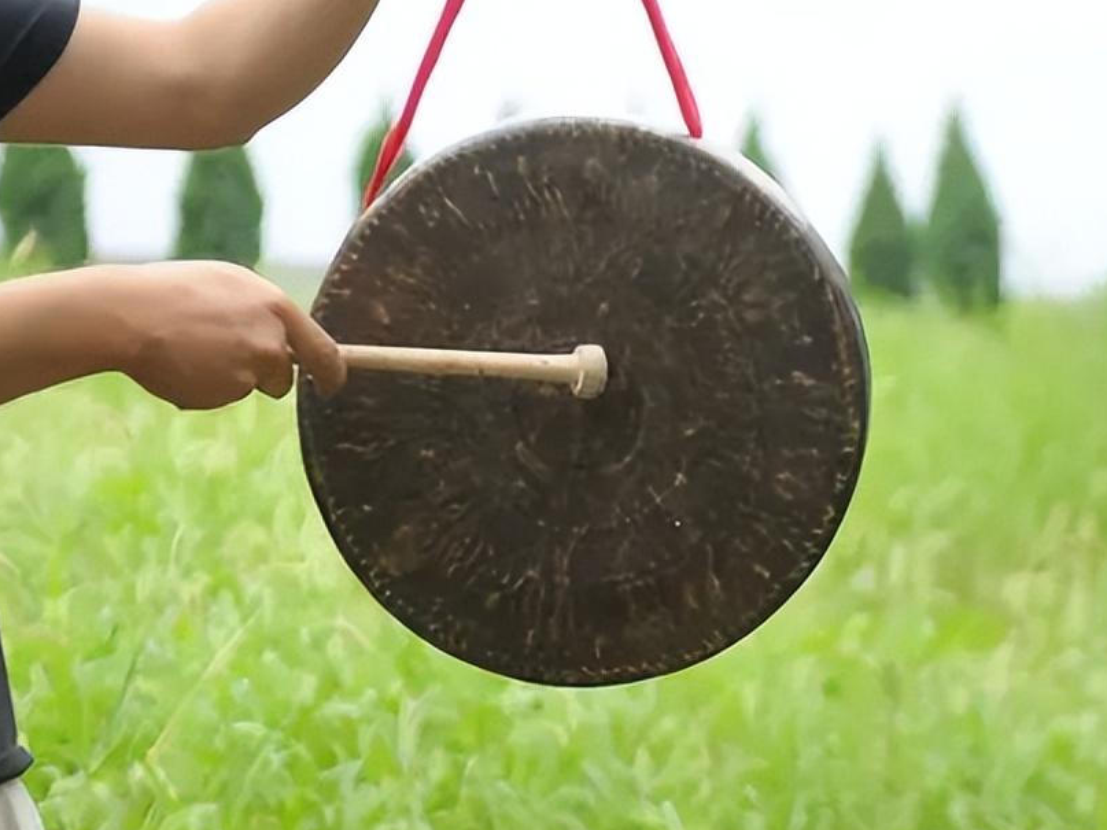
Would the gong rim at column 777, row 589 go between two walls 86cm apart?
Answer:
Yes.
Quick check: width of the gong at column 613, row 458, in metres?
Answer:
0.357m
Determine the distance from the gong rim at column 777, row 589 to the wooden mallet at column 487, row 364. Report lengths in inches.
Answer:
Roughly 9.8in in a straight line.
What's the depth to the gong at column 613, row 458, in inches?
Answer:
71.6in or so.
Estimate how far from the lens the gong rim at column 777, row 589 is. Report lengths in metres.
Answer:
Around 1.818m.
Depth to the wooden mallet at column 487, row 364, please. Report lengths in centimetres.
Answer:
Around 171.6cm.
